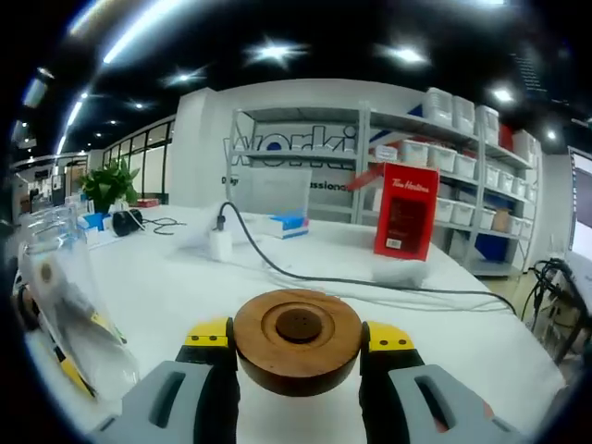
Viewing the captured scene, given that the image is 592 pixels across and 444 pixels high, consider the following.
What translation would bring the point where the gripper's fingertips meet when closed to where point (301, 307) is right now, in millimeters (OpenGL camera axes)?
(-13, 11, 24)

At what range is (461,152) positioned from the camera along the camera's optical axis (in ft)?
6.412

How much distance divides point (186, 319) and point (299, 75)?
3.148 meters

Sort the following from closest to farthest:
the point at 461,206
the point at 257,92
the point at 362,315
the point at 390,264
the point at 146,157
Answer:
the point at 362,315 < the point at 390,264 < the point at 461,206 < the point at 257,92 < the point at 146,157

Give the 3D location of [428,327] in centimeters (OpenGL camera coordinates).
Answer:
(18.4, -14.8, -22.1)

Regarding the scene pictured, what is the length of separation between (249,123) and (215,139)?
67.2 centimetres

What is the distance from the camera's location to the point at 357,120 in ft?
6.899

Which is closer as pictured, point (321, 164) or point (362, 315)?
point (362, 315)

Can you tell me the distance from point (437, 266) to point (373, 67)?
278.7 centimetres

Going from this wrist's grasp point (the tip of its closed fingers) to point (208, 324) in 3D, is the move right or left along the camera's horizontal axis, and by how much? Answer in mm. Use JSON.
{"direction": "left", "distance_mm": 63}

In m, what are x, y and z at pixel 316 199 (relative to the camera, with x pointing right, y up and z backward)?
(0.161, 0.393, -2.643)

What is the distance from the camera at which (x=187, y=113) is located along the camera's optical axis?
2.466 meters

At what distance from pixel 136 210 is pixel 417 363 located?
0.861 m

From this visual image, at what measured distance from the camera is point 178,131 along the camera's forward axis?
2563mm

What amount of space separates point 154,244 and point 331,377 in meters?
0.591

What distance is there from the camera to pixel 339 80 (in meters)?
2.220

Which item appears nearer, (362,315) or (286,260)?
(362,315)

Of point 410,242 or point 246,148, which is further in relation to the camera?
point 246,148

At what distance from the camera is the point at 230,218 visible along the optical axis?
485 millimetres

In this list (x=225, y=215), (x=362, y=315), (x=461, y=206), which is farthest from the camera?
(x=461, y=206)

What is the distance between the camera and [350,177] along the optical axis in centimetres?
247.2

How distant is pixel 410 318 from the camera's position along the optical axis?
9.81 inches

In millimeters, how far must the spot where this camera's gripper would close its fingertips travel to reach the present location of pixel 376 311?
195

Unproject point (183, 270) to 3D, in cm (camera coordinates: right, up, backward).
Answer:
(-25.2, -8.8, -34.4)

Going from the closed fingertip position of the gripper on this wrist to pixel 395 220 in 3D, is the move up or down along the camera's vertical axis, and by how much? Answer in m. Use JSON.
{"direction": "up", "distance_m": 0.076}

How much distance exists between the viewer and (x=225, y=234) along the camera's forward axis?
1.354 feet

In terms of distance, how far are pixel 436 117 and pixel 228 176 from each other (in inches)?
102.41
